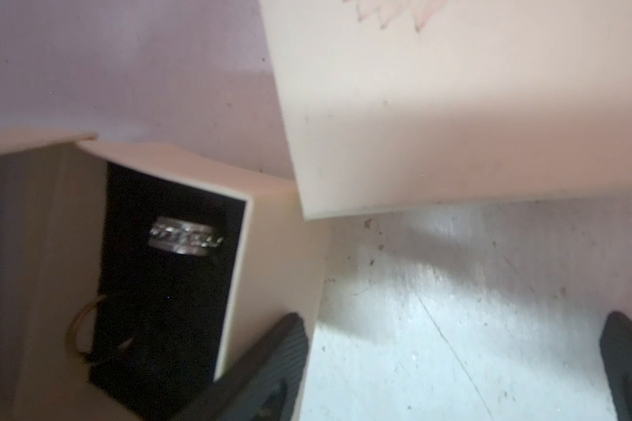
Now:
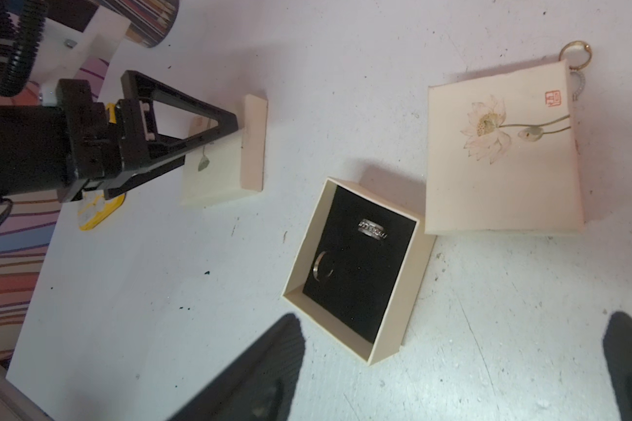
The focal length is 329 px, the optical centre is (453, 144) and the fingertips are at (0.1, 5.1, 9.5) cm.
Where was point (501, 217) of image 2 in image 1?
[467, 172]
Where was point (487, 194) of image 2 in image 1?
[421, 113]
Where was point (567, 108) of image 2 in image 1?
out of view
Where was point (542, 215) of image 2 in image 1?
[583, 148]
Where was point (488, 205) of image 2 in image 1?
[430, 145]
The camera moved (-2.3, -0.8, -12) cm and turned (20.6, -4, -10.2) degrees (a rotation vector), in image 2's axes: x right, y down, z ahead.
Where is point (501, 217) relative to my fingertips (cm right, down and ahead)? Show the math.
In image 1: (467, 172)
Lens distortion: small
Without the rotation = (467, 172) rotated by (-20.6, 4, 10.2) degrees = (476, 305)
Parallax in y = 305 − 217 = 88 px
Pixels from centre = 305 − 144 = 161 px
Depth = (focal length × move down − pixels from centre × move ahead) / parallax = (329 × (-0.8) − 161 × (-12)) / 88 = (-263.2 − (-1932)) / 88 = 1668.8 / 88 = 19.0 cm
Right of the camera ≈ 2.8 cm
Down from the camera ≈ 3.9 cm
From the fingertips = (right, down, depth) − fingertips = (2.8, 3.9, 19.0) − (0.1, 5.1, 9.5) = (2.7, -1.2, 9.5) cm
Between the fingers? no
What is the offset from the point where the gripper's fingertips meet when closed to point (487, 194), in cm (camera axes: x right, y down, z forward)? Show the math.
In image 1: (421, 113)
Lens distortion: small
Without the rotation = (421, 113) rotated by (-20.6, 4, 10.2) degrees = (439, 229)
Parallax in x = 439 − 487 = -48 px
Pixels from centre = 439 − 453 = -14 px
Depth = (focal length × move right − pixels from centre × move ahead) / parallax = (329 × (-2.3) − (-14) × (-12)) / (-48) = (-756.7 − 168) / (-48) = -924.7 / (-48) = 19.3 cm
Right of the camera ≈ 2.0 cm
Down from the camera ≈ 2.7 cm
From the fingertips = (right, down, depth) − fingertips = (2.0, 2.7, 19.3) − (0.1, 5.1, 9.5) = (1.9, -2.4, 9.8) cm
Between the fingers? no
